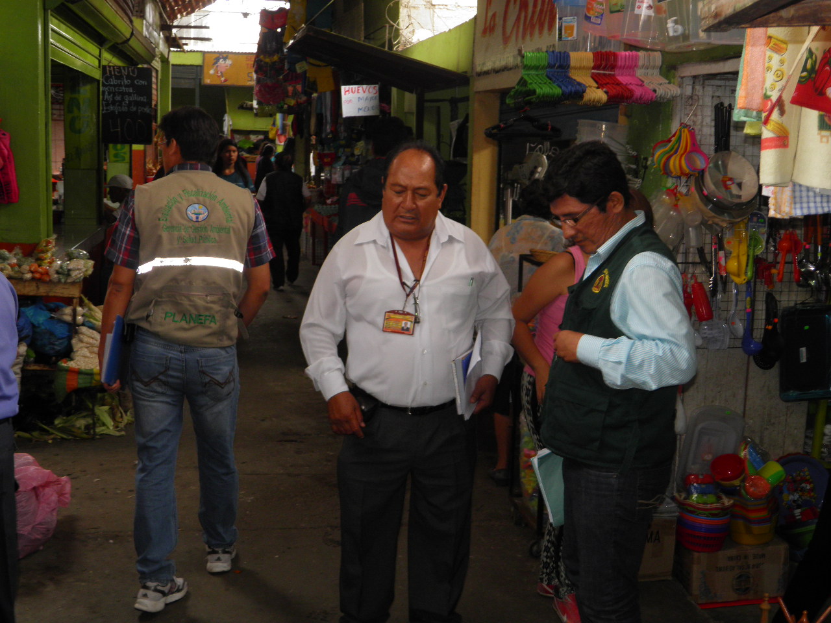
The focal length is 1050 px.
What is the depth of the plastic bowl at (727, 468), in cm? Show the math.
Opposite edges: (709, 466), (745, 466)
True span ≈ 13.2 cm
Apparent span = 745 - 709 = 36 px
Depth = focal length · true span / apparent span = 1050 · 13.2 / 36 = 385.0 cm
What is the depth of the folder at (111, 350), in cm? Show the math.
Opposite edges: (117, 315), (108, 386)
True span ≈ 25.9 cm
Apparent span = √((117 - 108)² + (386 - 315)²) = 72 px
Depth = focal length · true span / apparent span = 1050 · 25.9 / 72 = 377.7 cm
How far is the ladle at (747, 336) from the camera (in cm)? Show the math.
Opposite edges: (746, 283), (756, 353)
True span ≈ 28.1 cm
Apparent span = √((756 - 746)² + (353 - 283)²) = 71 px
Depth = focal length · true span / apparent span = 1050 · 28.1 / 71 = 415.6 cm
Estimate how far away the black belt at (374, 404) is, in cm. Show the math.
Opposite edges: (350, 389), (454, 404)
True span ≈ 28.9 cm
Apparent span = √((454 - 350)² + (404 - 389)²) = 105 px
Depth = focal length · true span / apparent span = 1050 · 28.9 / 105 = 289.0 cm
